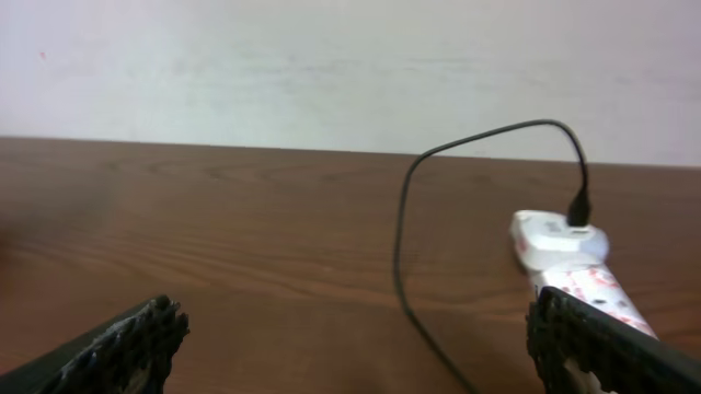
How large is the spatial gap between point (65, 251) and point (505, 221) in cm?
52.6

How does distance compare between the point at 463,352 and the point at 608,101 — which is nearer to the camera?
the point at 463,352

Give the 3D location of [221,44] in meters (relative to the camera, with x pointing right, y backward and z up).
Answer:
(-0.206, -0.581, 0.248)

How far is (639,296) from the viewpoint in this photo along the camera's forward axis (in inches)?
12.71

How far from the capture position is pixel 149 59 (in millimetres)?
616

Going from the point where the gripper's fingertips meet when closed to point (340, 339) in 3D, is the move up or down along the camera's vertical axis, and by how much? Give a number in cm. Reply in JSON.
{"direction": "down", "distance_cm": 8.5}

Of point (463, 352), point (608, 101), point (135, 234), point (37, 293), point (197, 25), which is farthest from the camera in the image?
point (197, 25)

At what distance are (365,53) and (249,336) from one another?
434mm

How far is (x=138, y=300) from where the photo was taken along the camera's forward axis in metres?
0.341

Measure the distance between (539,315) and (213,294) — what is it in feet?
1.042

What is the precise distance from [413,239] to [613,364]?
1.122 feet

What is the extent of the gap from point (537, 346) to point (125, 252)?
0.441m

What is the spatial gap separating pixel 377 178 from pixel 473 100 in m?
0.195

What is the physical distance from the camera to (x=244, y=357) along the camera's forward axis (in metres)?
0.282

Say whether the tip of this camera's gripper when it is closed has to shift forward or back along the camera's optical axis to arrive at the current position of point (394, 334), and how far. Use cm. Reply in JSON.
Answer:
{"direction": "forward", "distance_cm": 20.1}

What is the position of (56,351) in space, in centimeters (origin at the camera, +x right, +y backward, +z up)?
(-5.1, -6.2, -2.8)

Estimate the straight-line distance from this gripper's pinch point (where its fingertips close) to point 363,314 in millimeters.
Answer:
231

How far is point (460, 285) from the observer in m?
0.342

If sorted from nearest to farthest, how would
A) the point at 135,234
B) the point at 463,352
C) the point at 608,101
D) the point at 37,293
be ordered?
the point at 463,352, the point at 37,293, the point at 135,234, the point at 608,101

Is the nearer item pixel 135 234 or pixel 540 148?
pixel 135 234

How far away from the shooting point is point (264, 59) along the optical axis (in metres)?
0.580

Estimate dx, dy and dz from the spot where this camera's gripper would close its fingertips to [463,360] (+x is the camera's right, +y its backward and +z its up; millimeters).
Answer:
(90, -177, -93)

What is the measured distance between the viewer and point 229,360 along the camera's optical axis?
281 mm

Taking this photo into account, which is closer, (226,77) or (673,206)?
(673,206)

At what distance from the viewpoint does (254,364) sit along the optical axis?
0.906 feet

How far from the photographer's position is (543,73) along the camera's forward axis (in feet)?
1.698

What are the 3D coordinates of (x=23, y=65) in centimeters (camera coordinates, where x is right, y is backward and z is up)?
(-61.3, -66.8, 24.7)
